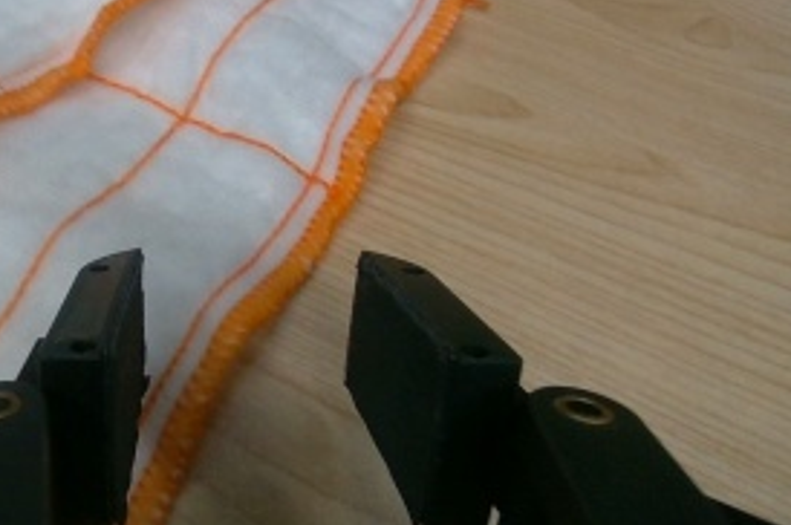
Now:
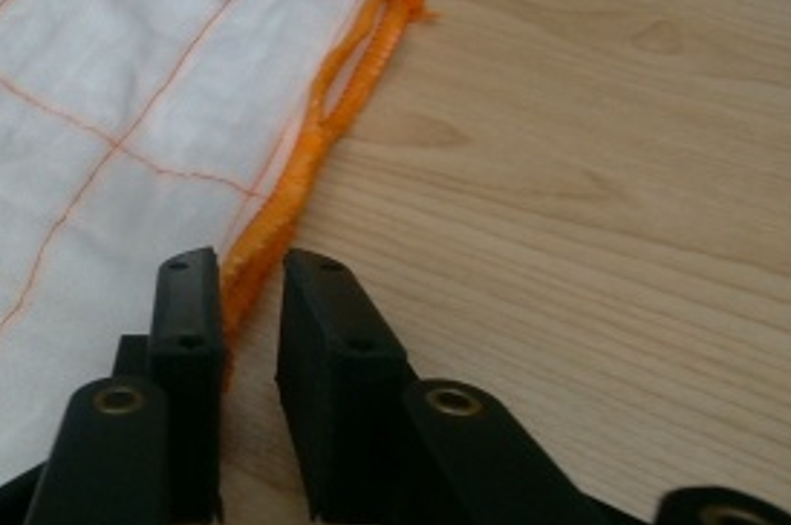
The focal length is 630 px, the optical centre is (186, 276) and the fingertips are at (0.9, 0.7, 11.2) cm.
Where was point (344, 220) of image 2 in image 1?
[413, 179]
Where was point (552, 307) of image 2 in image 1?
[613, 270]
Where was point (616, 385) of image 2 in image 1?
[673, 344]
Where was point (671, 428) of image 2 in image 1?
[725, 386]
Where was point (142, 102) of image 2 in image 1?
[201, 73]
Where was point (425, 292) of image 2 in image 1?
[493, 250]
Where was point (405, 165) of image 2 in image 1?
[469, 132]
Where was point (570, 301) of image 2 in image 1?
[629, 266]
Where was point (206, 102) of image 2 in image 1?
[266, 75]
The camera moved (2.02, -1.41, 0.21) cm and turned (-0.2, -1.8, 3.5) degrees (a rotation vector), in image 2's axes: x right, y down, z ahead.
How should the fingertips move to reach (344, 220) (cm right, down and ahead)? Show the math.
In image 1: (413, 179)
Lens distortion: small
With the camera's turn undone = (413, 179) rotated by (0.2, 1.8, -3.5) degrees = (429, 161)
Shift in x = 429 - 344 = 85 px
Pixels from centre = 429 - 186 = 243 px
Depth = (focal length · move right - pixels from centre · move ahead) / shift = (630 · 2.02 - 243 · 0.21) / 85 = (1272.6 - 51.03) / 85 = 1221.57 / 85 = 14.4 cm
Right of the camera = (x - centre x) · depth / focal length = (344 - 186) · 14.4 / 630 = 3.6 cm
Down from the camera = (y - centre y) · depth / focal length = (220 - 276) · 14.4 / 630 = -1.3 cm
From the fingertips = (right, down, depth) - fingertips = (3.6, -1.3, 14.4) - (0.9, 0.7, 11.2) = (2.7, -2.0, 3.2) cm
Is that point where the fingertips would close? no
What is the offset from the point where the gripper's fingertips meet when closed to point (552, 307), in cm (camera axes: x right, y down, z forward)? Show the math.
In image 1: (613, 270)
Lens distortion: small
With the camera's turn undone = (613, 270) rotated by (0.2, 1.8, -3.5) degrees = (641, 240)
Shift in x = 641 - 552 = 89 px
Pixels from centre = 641 - 186 = 455 px
Depth = (focal length · move right - pixels from centre · move ahead) / shift = (630 · 2.02 - 455 · 0.21) / 89 = (1272.6 - 95.55) / 89 = 1177.05 / 89 = 13.2 cm
Right of the camera = (x - centre x) · depth / focal length = (552 - 186) · 13.2 / 630 = 7.7 cm
Down from the camera = (y - centre y) · depth / focal length = (307 - 276) · 13.2 / 630 = 0.6 cm
From the fingertips = (right, down, depth) - fingertips = (7.7, 0.6, 13.2) - (0.9, 0.7, 11.2) = (6.8, -0.1, 2.0) cm
Is that point where the fingertips would close? no
